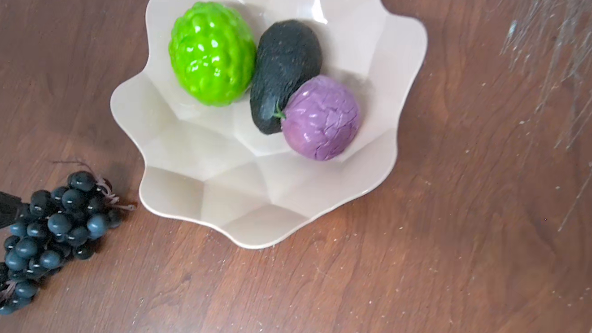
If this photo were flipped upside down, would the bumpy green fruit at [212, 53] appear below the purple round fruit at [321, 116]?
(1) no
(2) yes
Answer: 2
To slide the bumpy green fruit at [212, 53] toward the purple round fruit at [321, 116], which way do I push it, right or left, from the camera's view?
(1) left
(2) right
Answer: 2
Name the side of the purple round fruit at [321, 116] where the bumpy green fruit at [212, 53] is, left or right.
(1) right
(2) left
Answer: 2
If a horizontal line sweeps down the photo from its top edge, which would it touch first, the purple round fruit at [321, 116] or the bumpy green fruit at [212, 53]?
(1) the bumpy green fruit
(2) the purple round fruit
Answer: 1
